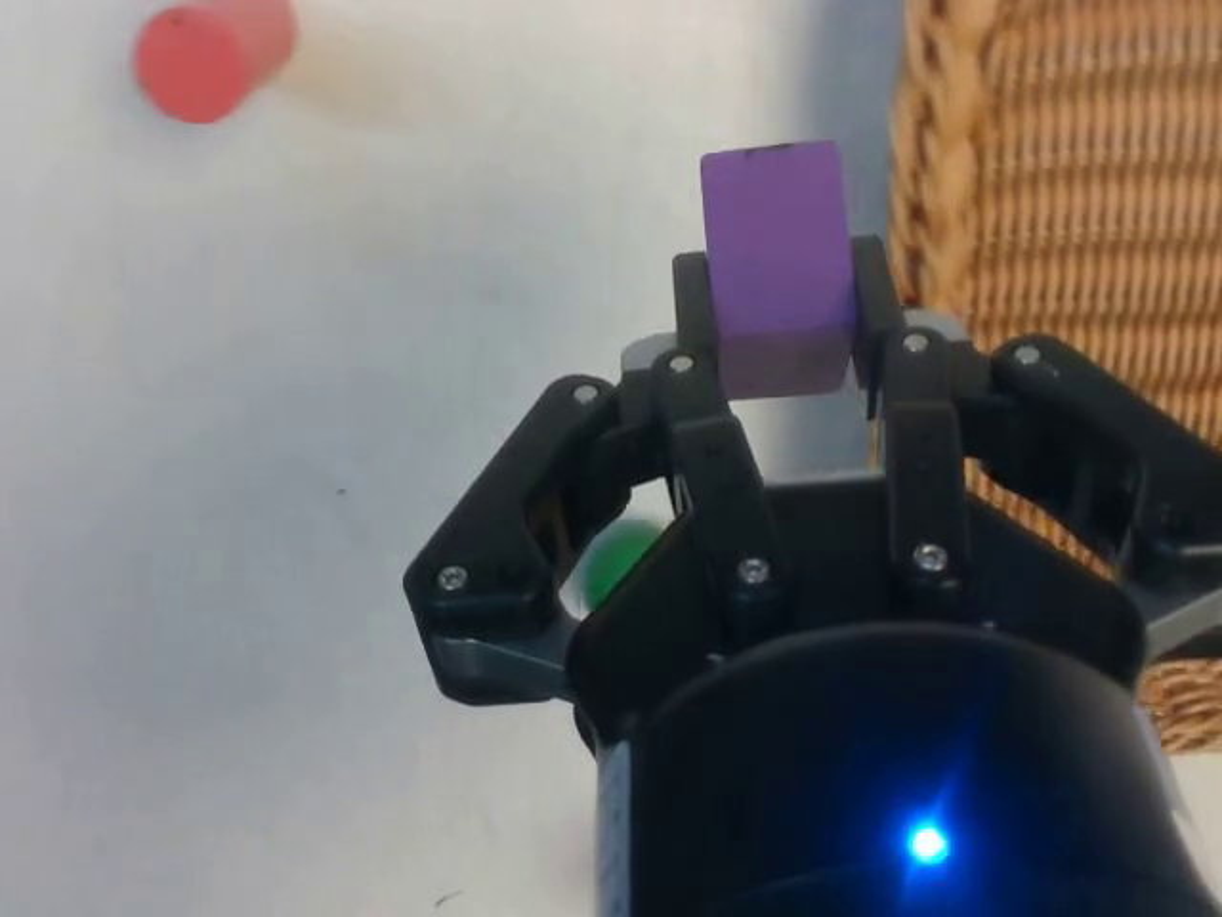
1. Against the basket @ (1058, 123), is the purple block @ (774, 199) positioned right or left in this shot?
left
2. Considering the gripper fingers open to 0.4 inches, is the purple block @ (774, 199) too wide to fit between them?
yes
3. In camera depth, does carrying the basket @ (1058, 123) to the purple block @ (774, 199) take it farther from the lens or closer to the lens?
closer
